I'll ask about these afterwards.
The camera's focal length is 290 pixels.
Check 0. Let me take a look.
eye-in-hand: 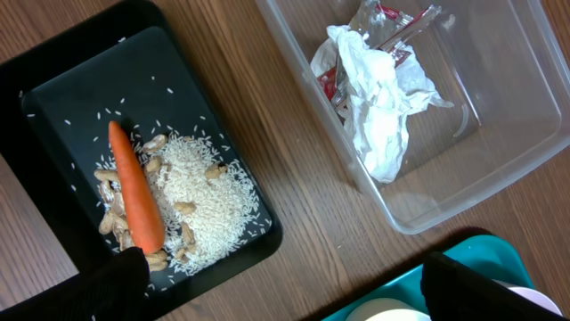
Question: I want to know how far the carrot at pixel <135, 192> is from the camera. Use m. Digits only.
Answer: 0.282

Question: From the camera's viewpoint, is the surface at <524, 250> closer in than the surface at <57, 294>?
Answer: No.

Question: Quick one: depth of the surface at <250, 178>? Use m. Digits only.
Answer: 0.309

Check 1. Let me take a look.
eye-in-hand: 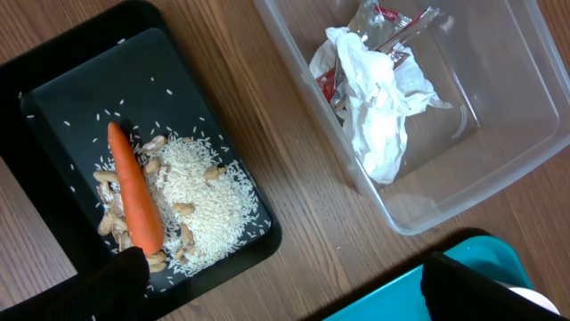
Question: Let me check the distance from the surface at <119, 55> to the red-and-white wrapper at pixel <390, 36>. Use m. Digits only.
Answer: 0.280

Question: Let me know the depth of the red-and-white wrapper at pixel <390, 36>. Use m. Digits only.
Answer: 0.301

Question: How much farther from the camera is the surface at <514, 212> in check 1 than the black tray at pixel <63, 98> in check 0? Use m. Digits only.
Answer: 0.047

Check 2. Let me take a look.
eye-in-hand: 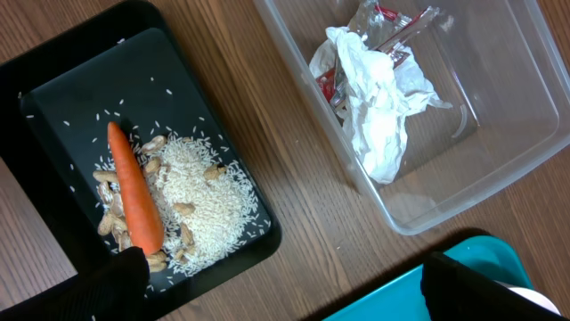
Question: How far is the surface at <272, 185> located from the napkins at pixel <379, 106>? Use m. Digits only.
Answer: 0.136

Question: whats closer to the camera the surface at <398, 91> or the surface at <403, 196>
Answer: surface at <398, 91>

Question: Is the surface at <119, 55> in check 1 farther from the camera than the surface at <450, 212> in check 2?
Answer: Yes.

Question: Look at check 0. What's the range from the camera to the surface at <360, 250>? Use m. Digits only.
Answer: 0.327

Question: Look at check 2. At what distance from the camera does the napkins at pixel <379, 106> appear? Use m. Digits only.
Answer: 0.254

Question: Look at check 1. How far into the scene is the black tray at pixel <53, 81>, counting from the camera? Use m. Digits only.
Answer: 0.290

